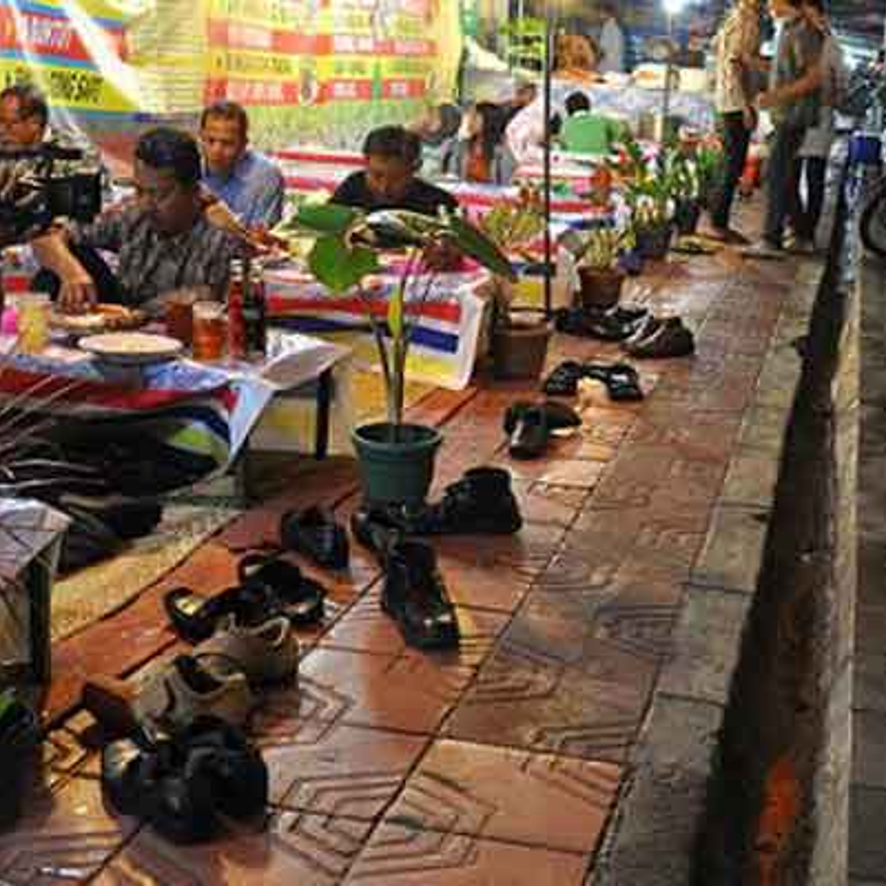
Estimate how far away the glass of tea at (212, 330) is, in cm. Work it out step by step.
Edge pixels: (210, 301), (209, 360)
Real size: about 21.3 cm
Apparent size = sqrt((210 - 209)^2 + (360 - 301)^2) = 59 px
Focal length: about 1470 px
Distance = focal length * real size / apparent size = 1470 * 21.3 / 59 = 530.7 cm
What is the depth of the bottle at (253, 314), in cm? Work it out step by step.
Edge pixels: (252, 271), (255, 358)
Real size: about 32.2 cm
Apparent size = sqrt((255 - 252)^2 + (358 - 271)^2) = 87 px
Distance = focal length * real size / apparent size = 1470 * 32.2 / 87 = 544.1 cm
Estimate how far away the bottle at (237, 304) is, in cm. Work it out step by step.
Edge pixels: (237, 260), (235, 359)
Real size: about 36.2 cm
Apparent size = sqrt((237 - 235)^2 + (359 - 260)^2) = 99 px
Distance = focal length * real size / apparent size = 1470 * 36.2 / 99 = 537.5 cm
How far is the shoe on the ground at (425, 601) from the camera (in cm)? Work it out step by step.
Edge pixels: (396, 541), (436, 651)
Real size: about 37.0 cm
Apparent size = sqrt((436 - 396)^2 + (651 - 541)^2) = 117 px
Distance = focal length * real size / apparent size = 1470 * 37.0 / 117 = 464.9 cm
